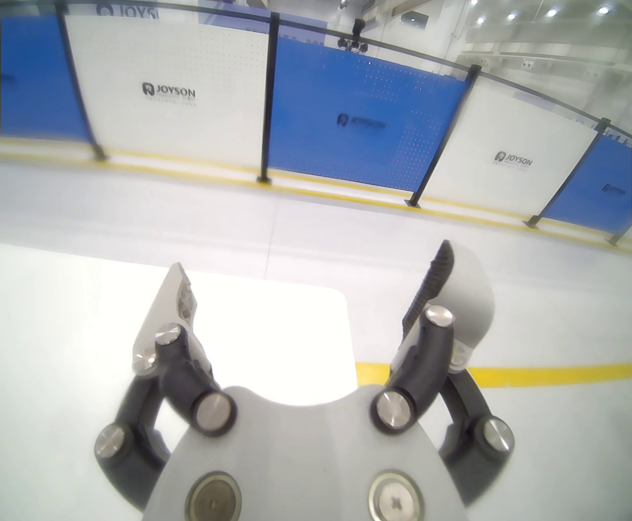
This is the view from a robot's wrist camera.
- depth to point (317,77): 169.1 cm
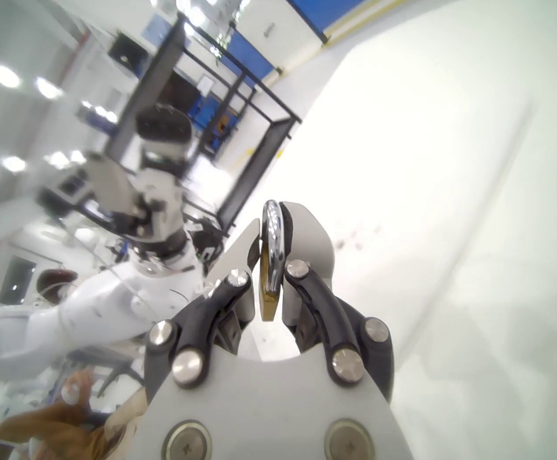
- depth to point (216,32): 372.4 cm
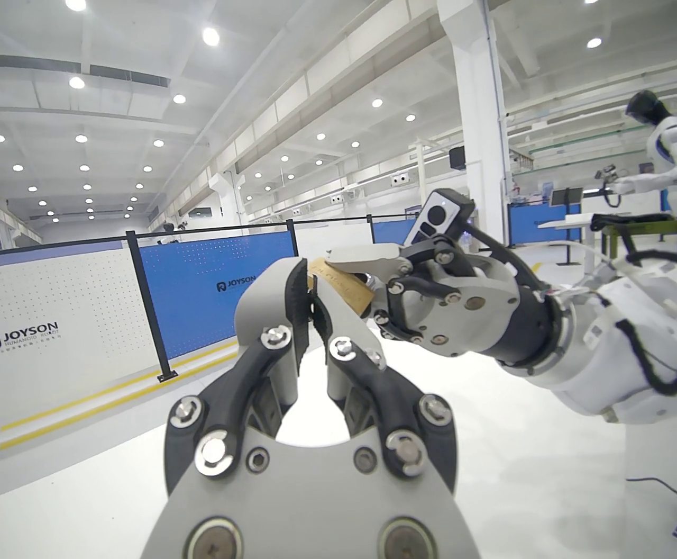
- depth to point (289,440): 39.3 cm
